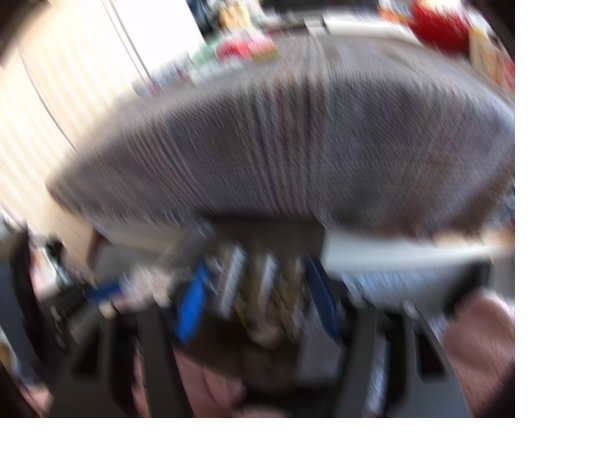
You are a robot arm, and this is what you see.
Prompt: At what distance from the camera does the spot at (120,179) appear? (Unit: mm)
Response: 209 millimeters

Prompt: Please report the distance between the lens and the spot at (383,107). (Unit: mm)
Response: 89 millimeters

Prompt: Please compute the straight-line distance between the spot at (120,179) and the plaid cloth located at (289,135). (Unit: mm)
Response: 216 millimeters

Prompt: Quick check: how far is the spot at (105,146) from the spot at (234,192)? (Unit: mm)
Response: 166 millimeters

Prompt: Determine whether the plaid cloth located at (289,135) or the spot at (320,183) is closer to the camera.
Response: The plaid cloth located at (289,135)

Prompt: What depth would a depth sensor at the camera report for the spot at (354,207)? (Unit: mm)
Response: 177 millimeters

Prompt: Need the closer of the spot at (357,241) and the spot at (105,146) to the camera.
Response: The spot at (105,146)

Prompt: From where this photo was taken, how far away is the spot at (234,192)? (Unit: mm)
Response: 197 millimeters

